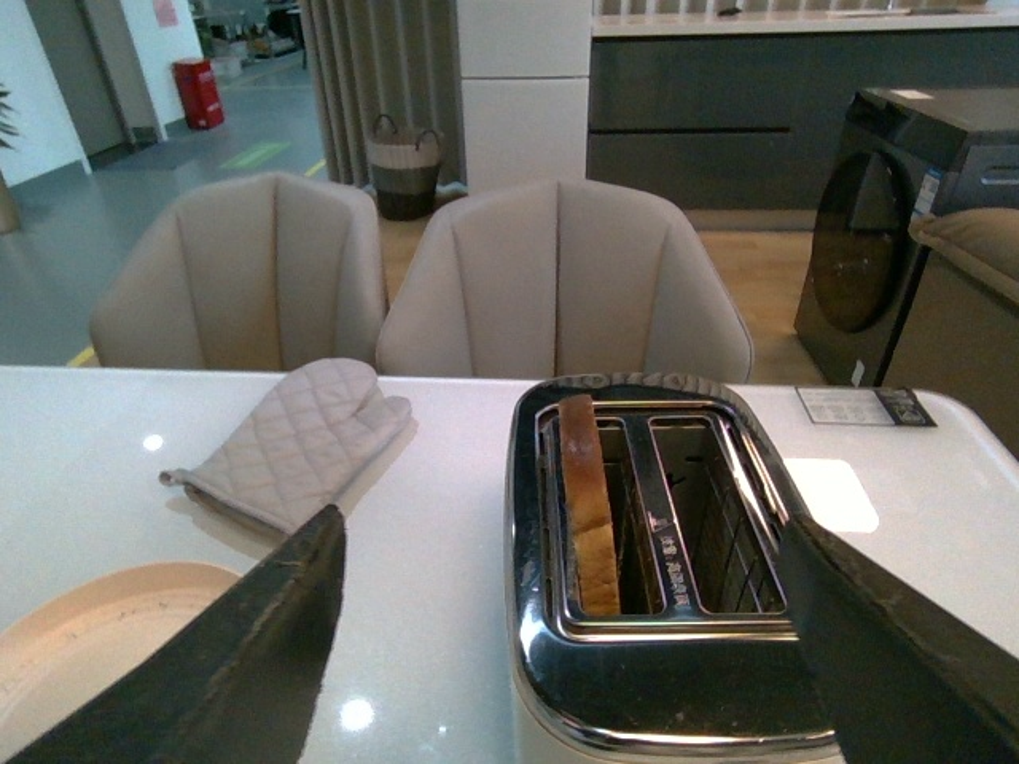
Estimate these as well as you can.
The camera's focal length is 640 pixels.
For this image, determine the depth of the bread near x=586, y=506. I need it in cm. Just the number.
30.5

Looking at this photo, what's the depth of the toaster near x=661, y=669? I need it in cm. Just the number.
25.0

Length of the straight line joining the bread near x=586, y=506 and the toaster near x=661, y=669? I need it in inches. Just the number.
3.2

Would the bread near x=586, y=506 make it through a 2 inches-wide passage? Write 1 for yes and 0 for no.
1

